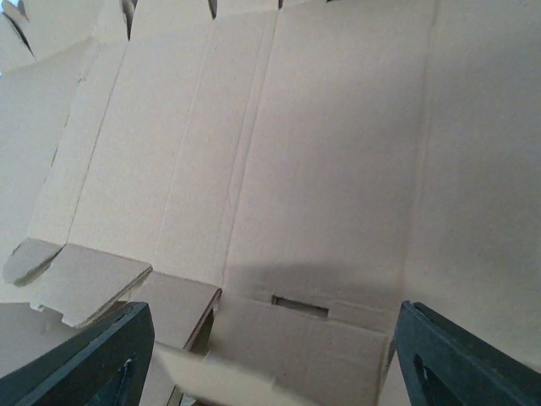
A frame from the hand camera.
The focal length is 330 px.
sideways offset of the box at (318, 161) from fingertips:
23 mm to the right
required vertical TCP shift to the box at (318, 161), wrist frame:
18 mm up
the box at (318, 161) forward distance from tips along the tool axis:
94 mm
